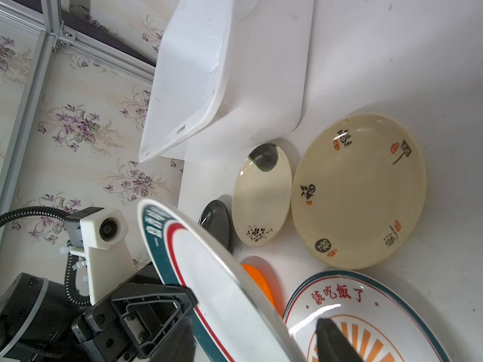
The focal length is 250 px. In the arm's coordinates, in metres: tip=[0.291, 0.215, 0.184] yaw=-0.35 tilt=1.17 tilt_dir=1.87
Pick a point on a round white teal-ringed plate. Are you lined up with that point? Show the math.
Round white teal-ringed plate: pixel (398, 348)
Going straight down, the gripper lands at: (433, 307)
Error right in the image: about -0.029 m
Error up in the image: about -0.031 m
Image right, in the arm's axes = (cos(yaw), sin(yaw)) = (cos(-0.35), sin(-0.35)) = (0.939, -0.343)
Image up, in the arm's axes = (-sin(yaw), cos(yaw)) = (0.343, 0.939)
Move = error right * image right + error up * image up = -0.029 * (0.939, -0.343) + (-0.031) * (0.343, 0.939) = (-0.038, -0.019) m
Target = tip + move = (0.291, 0.215) + (-0.038, -0.019) = (0.253, 0.196) m
Distance to move = sqrt((-0.038)^2 + (-0.019)^2) = 0.042 m
Lined up (within 0.02 m)? 0.042 >= 0.02, so no
